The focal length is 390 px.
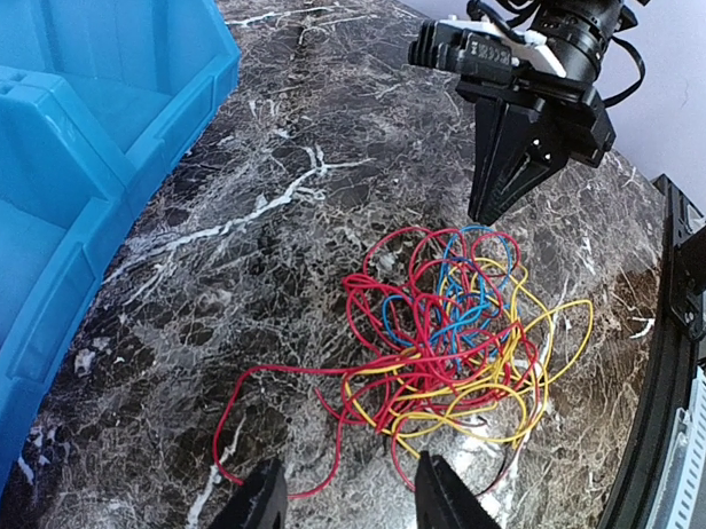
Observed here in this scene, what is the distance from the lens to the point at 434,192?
1.024ft

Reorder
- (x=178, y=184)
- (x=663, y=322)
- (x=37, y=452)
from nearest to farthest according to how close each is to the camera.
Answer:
(x=37, y=452) → (x=178, y=184) → (x=663, y=322)

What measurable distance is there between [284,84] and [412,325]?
0.819 ft

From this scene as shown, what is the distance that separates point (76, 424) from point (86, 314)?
0.066 metres

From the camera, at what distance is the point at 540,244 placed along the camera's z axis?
31.6cm

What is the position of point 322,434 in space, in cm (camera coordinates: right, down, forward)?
(-1.6, 9.2, 19.9)

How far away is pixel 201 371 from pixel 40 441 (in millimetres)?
106

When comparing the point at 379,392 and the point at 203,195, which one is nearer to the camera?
the point at 379,392

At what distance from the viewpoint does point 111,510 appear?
147mm

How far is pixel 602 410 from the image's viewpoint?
24.8cm

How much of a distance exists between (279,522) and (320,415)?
0.127 meters

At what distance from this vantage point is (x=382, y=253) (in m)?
0.268

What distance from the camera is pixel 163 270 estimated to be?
0.728 feet

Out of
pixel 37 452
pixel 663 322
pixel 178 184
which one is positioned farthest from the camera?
pixel 663 322

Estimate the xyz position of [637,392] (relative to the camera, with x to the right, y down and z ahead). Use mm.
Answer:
(247, 109, 266)

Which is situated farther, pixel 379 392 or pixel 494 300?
pixel 494 300

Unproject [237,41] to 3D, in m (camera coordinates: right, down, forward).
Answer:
(-0.123, -0.241, 0.365)

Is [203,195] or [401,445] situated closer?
[401,445]

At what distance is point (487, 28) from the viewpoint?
0.546ft

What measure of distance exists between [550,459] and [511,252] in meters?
0.163

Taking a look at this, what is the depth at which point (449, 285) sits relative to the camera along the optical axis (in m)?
0.265

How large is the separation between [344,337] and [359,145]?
16.7 centimetres

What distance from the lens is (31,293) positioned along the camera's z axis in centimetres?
14.0
